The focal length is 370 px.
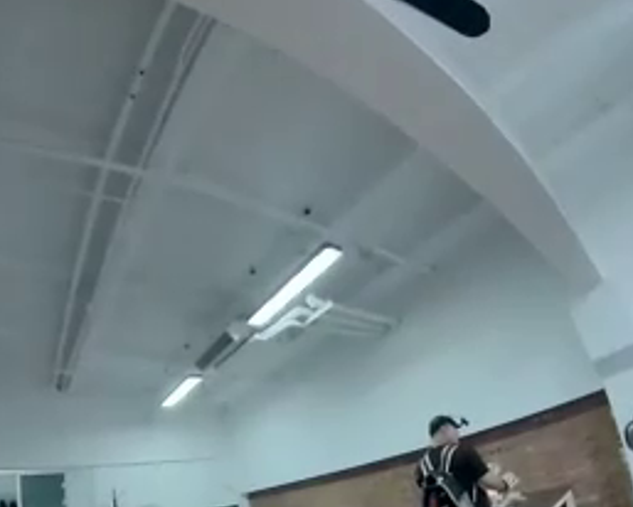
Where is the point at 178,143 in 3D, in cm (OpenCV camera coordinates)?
(-84.3, -72.9, 233.8)

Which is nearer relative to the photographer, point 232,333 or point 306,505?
point 232,333

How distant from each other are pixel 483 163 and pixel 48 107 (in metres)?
2.31

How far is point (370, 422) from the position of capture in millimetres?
3965

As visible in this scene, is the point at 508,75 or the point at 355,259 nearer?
the point at 508,75

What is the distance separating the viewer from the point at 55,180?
7.613ft

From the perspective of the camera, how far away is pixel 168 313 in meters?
3.86

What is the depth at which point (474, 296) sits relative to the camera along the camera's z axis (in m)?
3.62

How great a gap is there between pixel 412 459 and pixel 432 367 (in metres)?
1.00

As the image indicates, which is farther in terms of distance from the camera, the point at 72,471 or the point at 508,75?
the point at 72,471

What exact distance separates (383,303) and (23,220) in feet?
12.08

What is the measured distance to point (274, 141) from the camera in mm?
2633

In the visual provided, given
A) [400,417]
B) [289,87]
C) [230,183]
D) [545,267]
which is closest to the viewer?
[289,87]

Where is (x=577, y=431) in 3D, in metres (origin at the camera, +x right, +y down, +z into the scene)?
(2.233, 1.290, 2.581)

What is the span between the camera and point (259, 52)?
214.7 centimetres

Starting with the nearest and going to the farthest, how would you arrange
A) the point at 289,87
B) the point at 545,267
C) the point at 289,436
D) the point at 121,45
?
the point at 121,45, the point at 289,87, the point at 545,267, the point at 289,436

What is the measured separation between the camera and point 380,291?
4.20 m

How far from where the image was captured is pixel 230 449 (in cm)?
551.7

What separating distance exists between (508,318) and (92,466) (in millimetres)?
5488

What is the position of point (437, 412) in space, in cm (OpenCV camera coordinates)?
(126.3, 151.9, 345.9)

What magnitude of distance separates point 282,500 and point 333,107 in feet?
16.33

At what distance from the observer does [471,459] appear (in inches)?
86.79

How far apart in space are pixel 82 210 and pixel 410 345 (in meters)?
3.38
